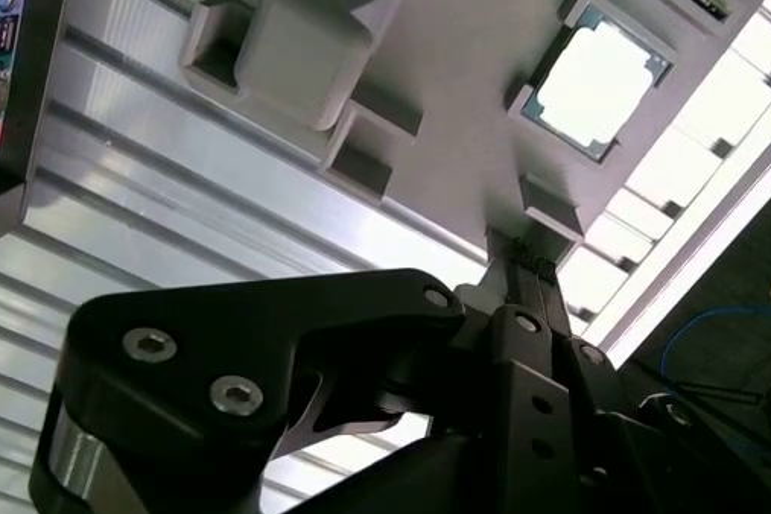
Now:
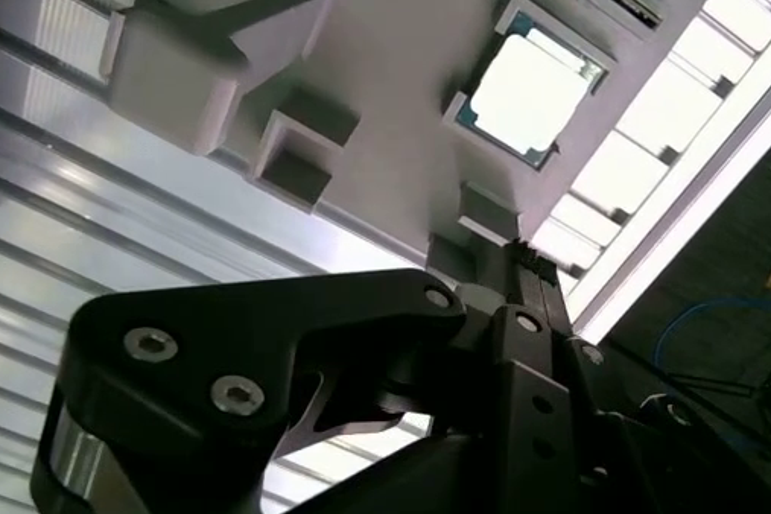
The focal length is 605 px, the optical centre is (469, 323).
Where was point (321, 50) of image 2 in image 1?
[389, 45]
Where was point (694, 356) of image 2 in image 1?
[699, 365]
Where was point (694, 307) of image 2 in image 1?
[699, 316]
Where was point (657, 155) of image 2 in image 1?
[711, 149]
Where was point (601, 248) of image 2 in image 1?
[653, 242]
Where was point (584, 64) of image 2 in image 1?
[650, 57]
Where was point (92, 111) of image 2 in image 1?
[154, 107]
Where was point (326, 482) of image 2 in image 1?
hidden
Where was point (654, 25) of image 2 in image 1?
[723, 17]
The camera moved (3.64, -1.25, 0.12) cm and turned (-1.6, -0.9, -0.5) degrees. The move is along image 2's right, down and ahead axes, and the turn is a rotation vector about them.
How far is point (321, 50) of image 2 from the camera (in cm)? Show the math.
Match in image 1: (389, 45)
Lens distortion: small
Without the rotation = (389, 45) rotated by (1.6, 0.9, 0.5) degrees = (400, 24)
Parallax in x = 400 - 321 = 79 px
Pixels from centre = 400 - 469 = -69 px
Depth = (focal length · move right - pixels from centre · move ahead) / parallax = (605 · 3.64 - (-69) · 0.12) / 79 = (2202.2 - (-8.28)) / 79 = 2210.48 / 79 = 28.0 cm
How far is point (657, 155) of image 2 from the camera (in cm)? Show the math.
Match in image 1: (711, 149)
Lens distortion: small
Without the rotation = (711, 149) rotated by (1.6, 0.9, 0.5) degrees = (726, 132)
Parallax in x = 726 - 657 = 69 px
Pixels from centre = 726 - 469 = 257 px
Depth = (focal length · move right - pixels from centre · move ahead) / parallax = (605 · 3.64 - 257 · 0.12) / 69 = (2202.2 - 30.84) / 69 = 2171.36 / 69 = 31.5 cm
